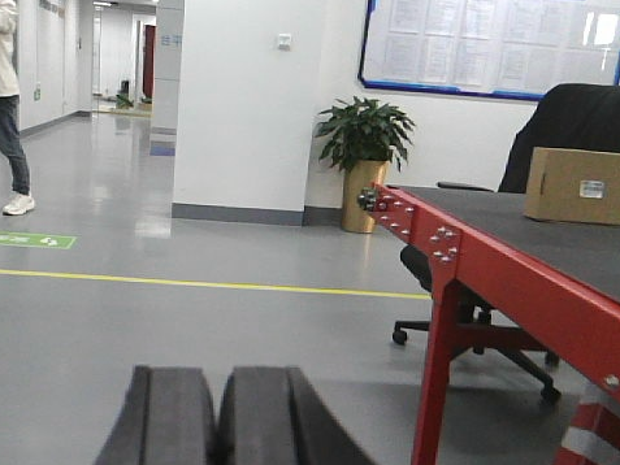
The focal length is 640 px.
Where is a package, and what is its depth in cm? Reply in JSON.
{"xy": [576, 185], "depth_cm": 133.1}
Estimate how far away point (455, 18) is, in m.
4.34
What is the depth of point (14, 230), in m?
3.71
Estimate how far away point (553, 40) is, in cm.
438.7
